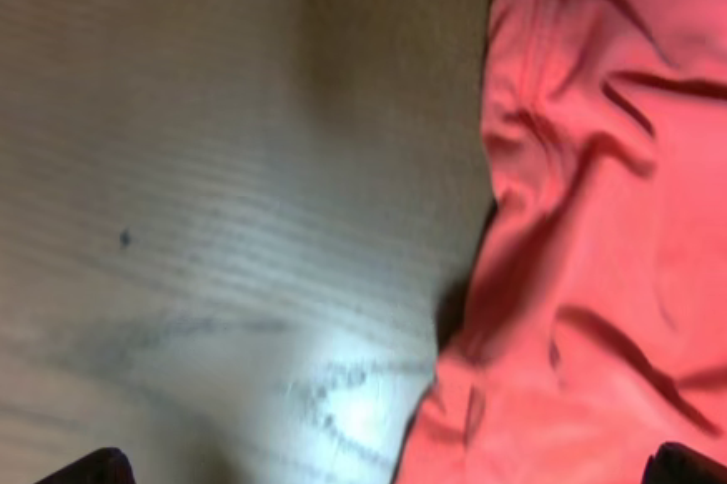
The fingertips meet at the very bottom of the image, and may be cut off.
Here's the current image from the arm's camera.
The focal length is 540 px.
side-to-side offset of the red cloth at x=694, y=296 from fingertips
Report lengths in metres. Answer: Close to 0.128 metres to the right.
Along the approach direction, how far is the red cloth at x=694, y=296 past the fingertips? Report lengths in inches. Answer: Approx. 5.1 inches.
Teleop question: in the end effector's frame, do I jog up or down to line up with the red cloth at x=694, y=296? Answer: The gripper should go down.
